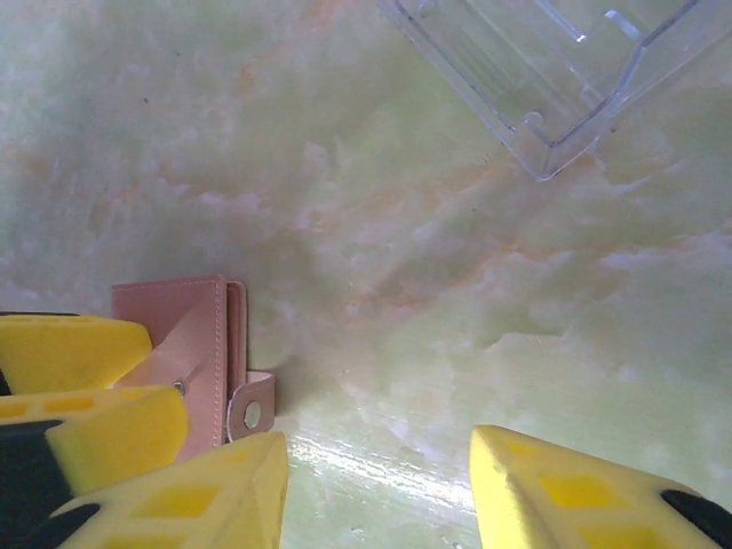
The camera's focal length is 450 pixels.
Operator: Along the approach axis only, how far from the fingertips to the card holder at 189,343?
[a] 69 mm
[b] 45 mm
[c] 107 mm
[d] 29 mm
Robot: [c] 107 mm
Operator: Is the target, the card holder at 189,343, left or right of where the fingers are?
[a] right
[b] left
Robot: [b] left
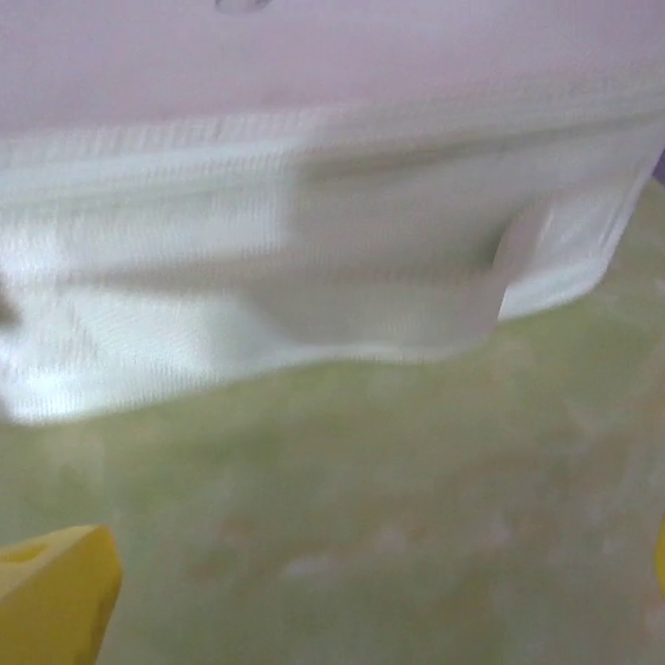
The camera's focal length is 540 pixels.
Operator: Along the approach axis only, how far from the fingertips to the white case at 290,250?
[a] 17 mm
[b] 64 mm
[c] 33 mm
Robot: [b] 64 mm
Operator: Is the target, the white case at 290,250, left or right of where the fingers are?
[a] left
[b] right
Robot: [a] left
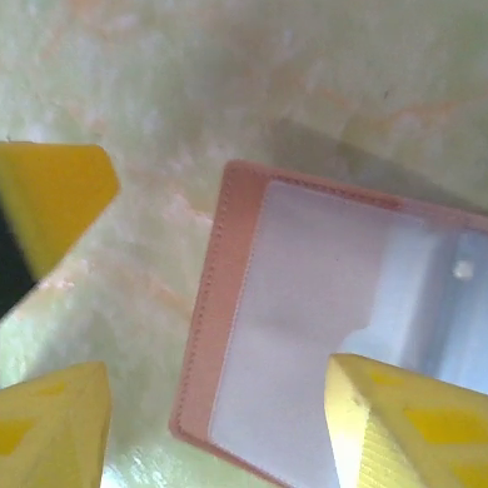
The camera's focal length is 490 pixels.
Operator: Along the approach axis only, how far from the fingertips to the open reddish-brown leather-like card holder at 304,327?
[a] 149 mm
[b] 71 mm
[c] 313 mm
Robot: [b] 71 mm
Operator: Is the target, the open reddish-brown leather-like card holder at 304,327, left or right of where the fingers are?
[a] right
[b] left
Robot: [a] right
